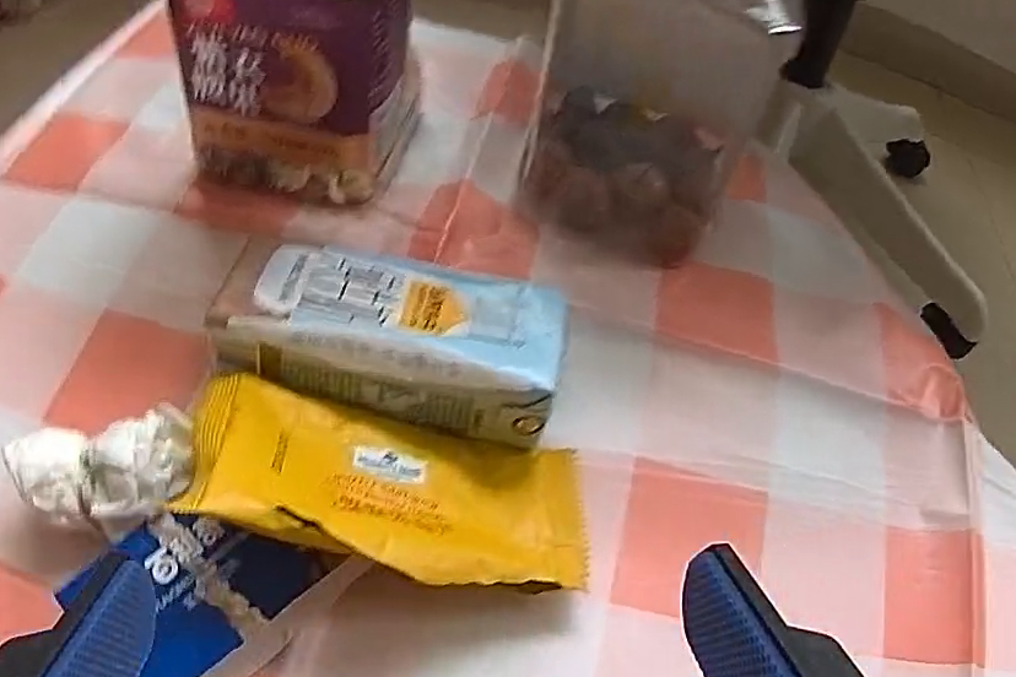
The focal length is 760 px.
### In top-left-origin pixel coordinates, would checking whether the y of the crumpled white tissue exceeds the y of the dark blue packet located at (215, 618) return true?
no

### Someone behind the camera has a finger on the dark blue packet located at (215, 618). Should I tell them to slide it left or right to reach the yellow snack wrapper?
right

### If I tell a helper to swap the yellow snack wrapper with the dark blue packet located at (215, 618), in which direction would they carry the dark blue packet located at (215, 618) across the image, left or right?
right

